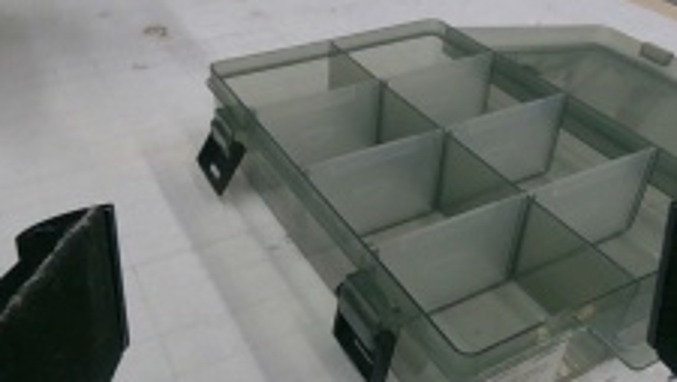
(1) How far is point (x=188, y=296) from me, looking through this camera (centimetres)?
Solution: roughly 23.6 cm
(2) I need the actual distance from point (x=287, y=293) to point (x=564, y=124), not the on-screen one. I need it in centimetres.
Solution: roughly 14.3 cm
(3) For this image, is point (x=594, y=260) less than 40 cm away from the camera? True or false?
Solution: true
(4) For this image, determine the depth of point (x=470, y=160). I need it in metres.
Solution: roughly 0.253 m
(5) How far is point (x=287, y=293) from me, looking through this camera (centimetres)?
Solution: roughly 23.8 cm
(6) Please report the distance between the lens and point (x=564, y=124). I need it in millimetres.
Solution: roughly 288 mm
